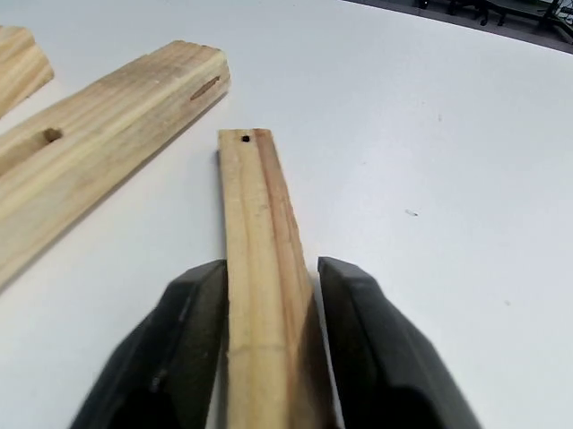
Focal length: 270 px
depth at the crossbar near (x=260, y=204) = 110 mm
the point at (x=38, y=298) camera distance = 94 mm
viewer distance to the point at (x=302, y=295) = 87 mm
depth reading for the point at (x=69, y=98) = 135 mm
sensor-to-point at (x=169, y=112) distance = 142 mm
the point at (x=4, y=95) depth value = 156 mm
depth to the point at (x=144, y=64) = 160 mm
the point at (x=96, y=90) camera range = 140 mm
